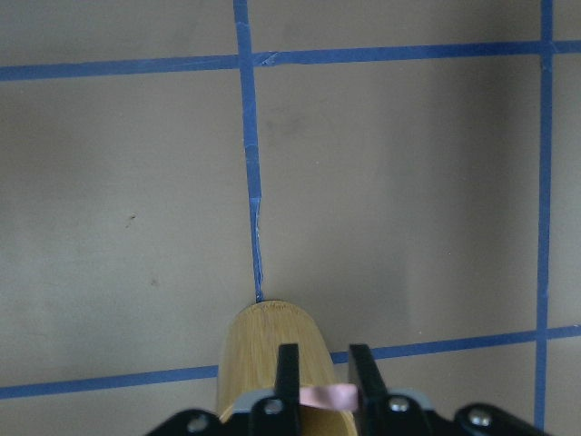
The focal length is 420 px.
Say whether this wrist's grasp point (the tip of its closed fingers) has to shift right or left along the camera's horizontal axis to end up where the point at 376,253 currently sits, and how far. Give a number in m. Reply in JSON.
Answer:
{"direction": "right", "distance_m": 0.054}

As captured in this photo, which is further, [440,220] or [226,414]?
[440,220]

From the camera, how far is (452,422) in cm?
11.0

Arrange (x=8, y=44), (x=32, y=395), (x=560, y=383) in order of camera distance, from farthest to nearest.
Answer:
(x=560, y=383) > (x=32, y=395) > (x=8, y=44)

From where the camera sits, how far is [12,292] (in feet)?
1.03

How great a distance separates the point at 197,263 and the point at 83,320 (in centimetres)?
9.7

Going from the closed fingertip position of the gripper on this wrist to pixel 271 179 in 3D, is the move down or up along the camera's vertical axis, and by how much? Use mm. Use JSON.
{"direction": "up", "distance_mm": 88}

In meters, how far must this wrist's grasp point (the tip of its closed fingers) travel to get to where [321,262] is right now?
0.18

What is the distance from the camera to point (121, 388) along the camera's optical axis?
0.33 metres

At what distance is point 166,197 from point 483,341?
28.9cm

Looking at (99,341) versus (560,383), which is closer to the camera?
(99,341)

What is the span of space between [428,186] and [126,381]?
287mm

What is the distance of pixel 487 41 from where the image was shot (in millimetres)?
324

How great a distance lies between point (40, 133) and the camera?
0.30 m

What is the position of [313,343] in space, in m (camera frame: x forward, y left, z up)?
(0.270, -0.011, -0.083)

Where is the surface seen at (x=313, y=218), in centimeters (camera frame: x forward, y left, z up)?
(33.0, -1.4, -0.2)

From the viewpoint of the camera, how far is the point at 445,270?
0.35 m

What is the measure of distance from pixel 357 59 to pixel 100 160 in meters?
0.20

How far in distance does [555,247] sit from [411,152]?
0.15 meters

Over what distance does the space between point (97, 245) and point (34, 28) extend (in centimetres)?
16.0

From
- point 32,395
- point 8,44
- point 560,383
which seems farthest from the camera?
point 560,383

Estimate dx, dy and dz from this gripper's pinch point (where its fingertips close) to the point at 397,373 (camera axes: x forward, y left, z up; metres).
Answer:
(0.195, -0.075, -0.074)

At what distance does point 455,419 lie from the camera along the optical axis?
108mm

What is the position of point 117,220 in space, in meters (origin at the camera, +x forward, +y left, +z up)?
(0.316, 0.134, -0.004)

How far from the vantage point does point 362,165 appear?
1.077 feet

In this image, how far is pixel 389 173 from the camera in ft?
1.09

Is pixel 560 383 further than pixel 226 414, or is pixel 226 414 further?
pixel 560 383
